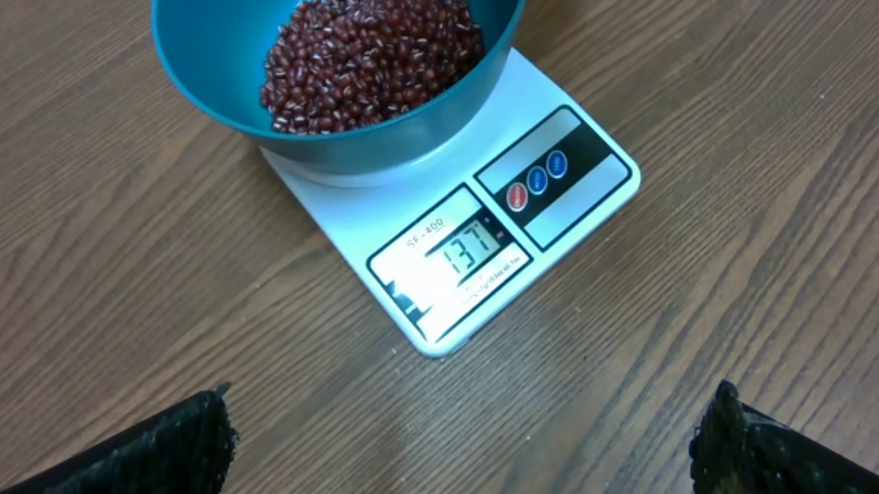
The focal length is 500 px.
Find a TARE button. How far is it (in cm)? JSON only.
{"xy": [517, 198], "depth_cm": 26.1}
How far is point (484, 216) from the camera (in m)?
0.26
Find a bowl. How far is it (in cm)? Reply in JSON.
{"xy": [222, 9], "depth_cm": 25.1}
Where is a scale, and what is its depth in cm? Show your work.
Location: (449, 227)
Endpoints: (346, 260), (559, 86)
Apparent size = √((559 - 346)² + (260 - 86)²) = 275 px
Real size ≈ 15.2 cm
Depth = focal length · real size / apparent size = 500 · 15.2 / 275 = 27.6 cm
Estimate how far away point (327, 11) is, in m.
0.27
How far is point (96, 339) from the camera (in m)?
0.27
